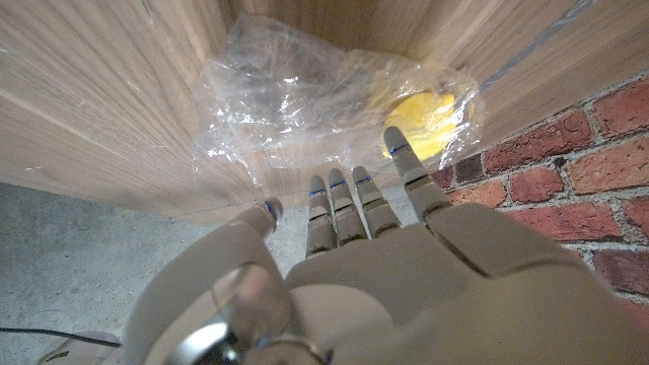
The camera's distance to the lemon @ (428, 118) comes out to 8 in.
In the real scene, the lemon @ (428, 118) and the surface at (65, 63) are separated by 9 in, point to point.
From the camera's viewpoint, the farther of the surface at (470, 32) and the surface at (373, 28) is the surface at (470, 32).
Out of the surface at (109, 151) and the surface at (65, 63), the one further from the camera is the surface at (109, 151).
